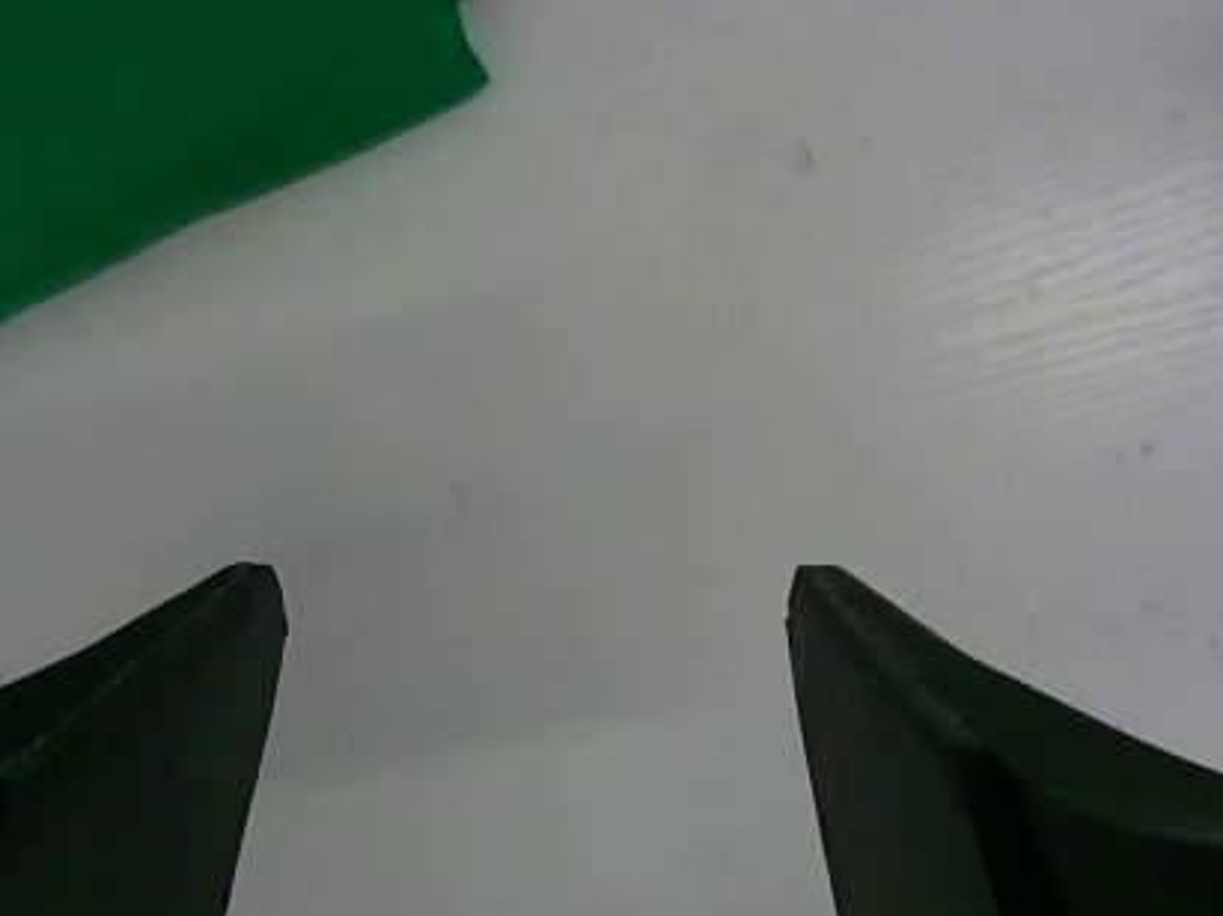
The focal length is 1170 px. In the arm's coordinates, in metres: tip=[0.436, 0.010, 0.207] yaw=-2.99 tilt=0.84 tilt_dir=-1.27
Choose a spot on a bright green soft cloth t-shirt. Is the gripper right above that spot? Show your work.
Bright green soft cloth t-shirt: at (16, 1)
Where the gripper would land: (671, 477)
Offset right in the picture ≈ -0.186 m
Offset up in the picture ≈ 0.141 m
Picture right, in the arm's axes = (cos(yaw), sin(yaw)) = (cos(-2.99), sin(-2.99)) = (-0.989, -0.151)
Picture up, in the arm's axes = (-sin(yaw), cos(yaw)) = (0.151, -0.989)
Move = offset right × picture right + offset up × picture up = -0.186 × (-0.989, -0.151) + 0.141 × (0.151, -0.989) = (0.205, -0.111) m
Target = tip + move = (0.436, 0.010) + (0.205, -0.111) = (0.641, -0.101) m
Length of the move = √(0.205² + (-0.111)²) = 0.233 m
Lined up (within 0.02 m)? 0.233 ≥ 0.02, so no
